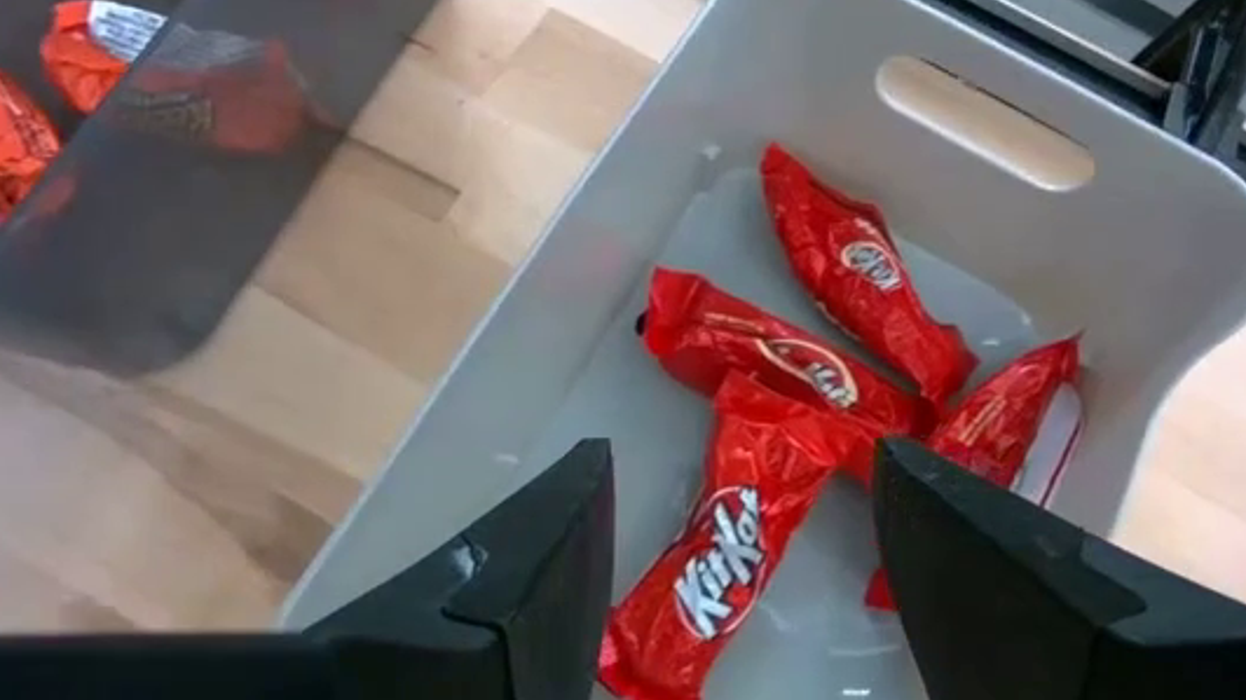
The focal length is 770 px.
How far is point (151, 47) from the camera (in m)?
0.148
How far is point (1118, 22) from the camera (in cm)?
140.2
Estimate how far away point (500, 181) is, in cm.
23.8
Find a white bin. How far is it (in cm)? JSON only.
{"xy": [1130, 258], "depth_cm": 19.0}
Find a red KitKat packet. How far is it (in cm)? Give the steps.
Pixel: (781, 443)
Edge pixels: (618, 695), (797, 402)
Size in pixels = √((797 − 618)² + (695 − 402)²) = 343 px
Actual size ≈ 8.5 cm
Depth = focal length × actual size ÷ size in pixels = 770 × 8.5 ÷ 343 = 19.1 cm
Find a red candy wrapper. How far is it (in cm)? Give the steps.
Pixel: (832, 232)
Edge pixels: (773, 146), (943, 401)
Size in pixels = √((943 − 773)² + (401 − 146)²) = 306 px
Actual size ≈ 8.9 cm
Depth = focal length × actual size ÷ size in pixels = 770 × 8.9 ÷ 306 = 22.4 cm
